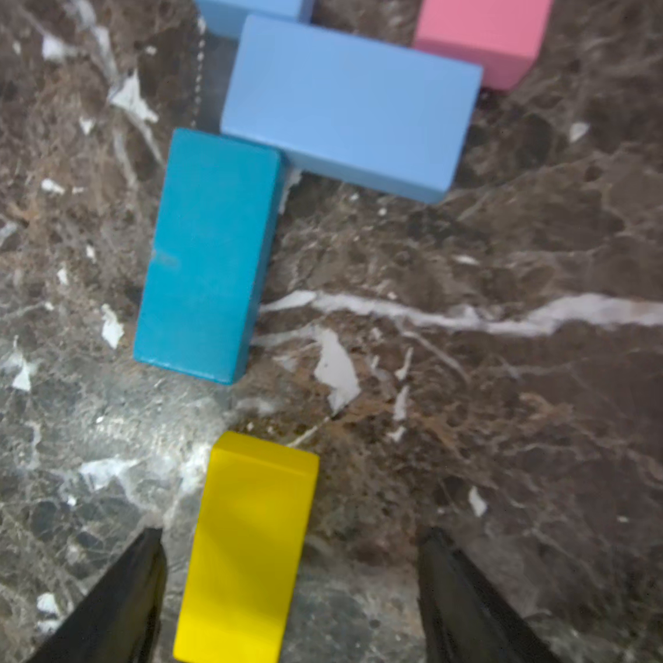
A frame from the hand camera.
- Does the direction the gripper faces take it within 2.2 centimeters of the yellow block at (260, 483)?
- yes
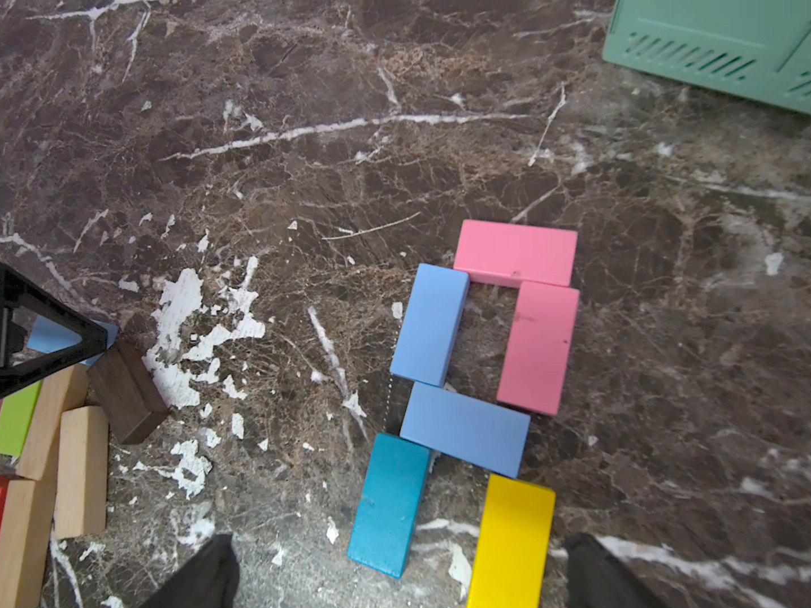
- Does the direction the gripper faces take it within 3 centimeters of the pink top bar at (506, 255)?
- no
